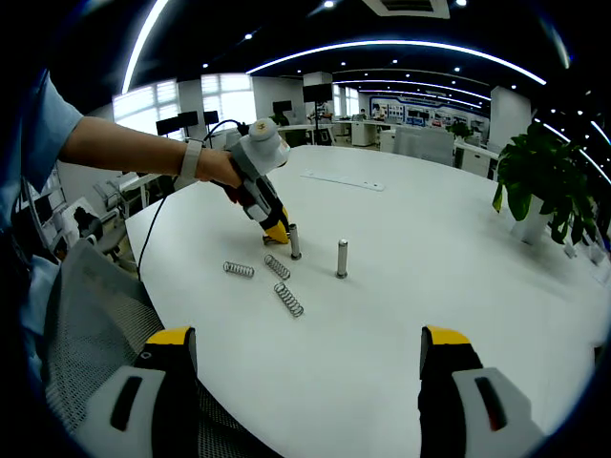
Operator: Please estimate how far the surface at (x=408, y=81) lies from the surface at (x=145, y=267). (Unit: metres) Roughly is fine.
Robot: 7.56 metres.
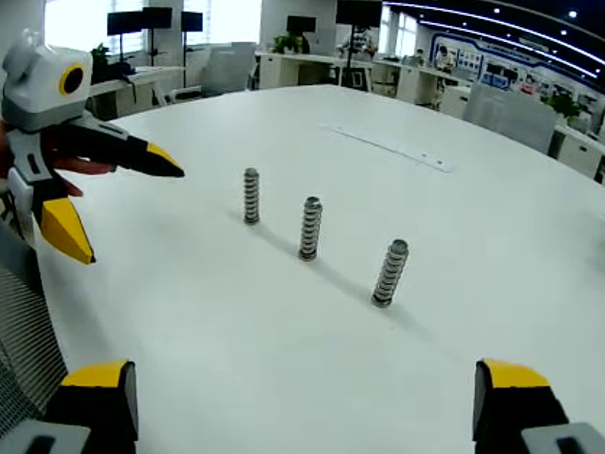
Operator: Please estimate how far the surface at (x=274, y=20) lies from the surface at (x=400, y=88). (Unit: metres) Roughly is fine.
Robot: 2.74 metres.
